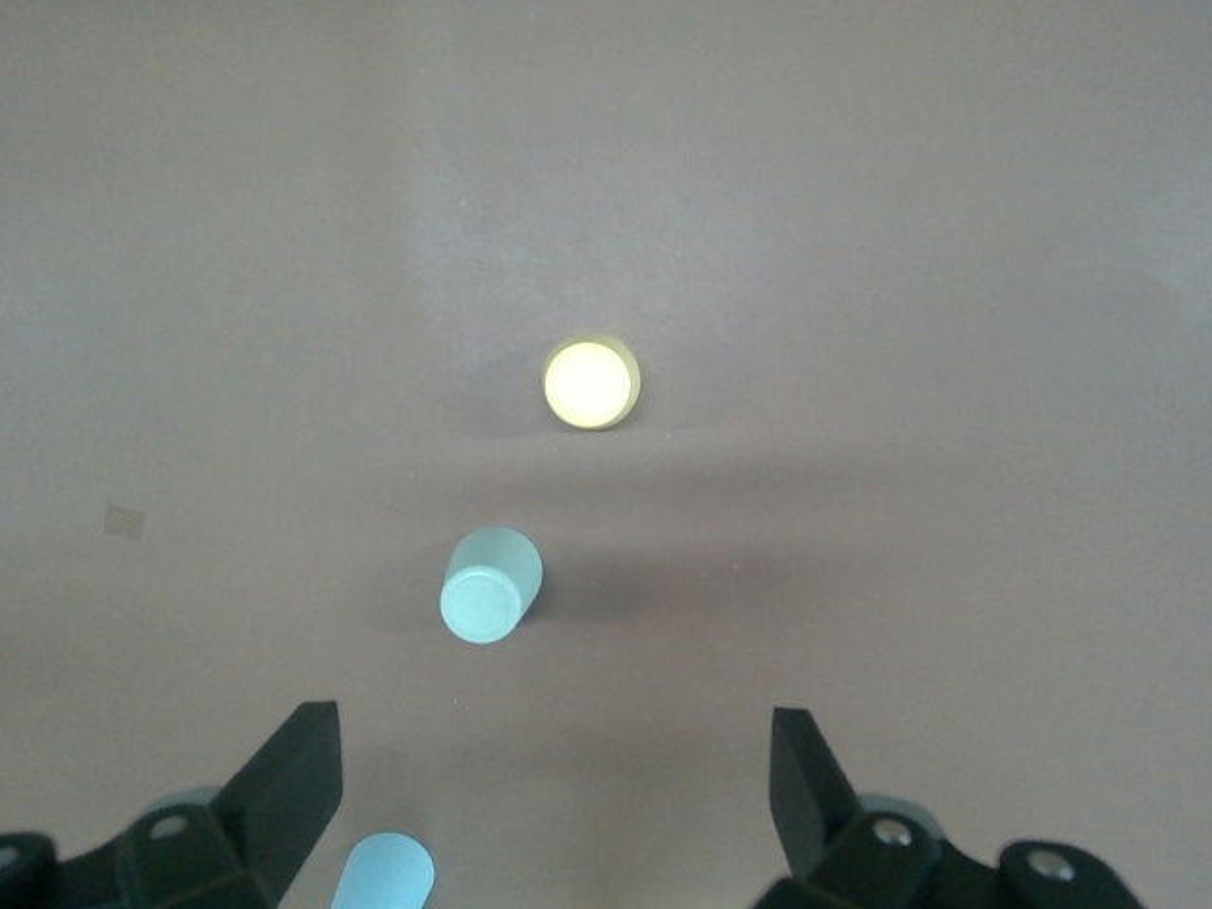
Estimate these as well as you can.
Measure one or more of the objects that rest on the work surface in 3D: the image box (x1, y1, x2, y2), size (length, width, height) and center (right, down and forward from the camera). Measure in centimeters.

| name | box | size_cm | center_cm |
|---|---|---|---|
| light blue cylinder | [441, 526, 544, 644] | [6.8, 6.5, 8.1] | [-8.5, 9.0, 54.8] |

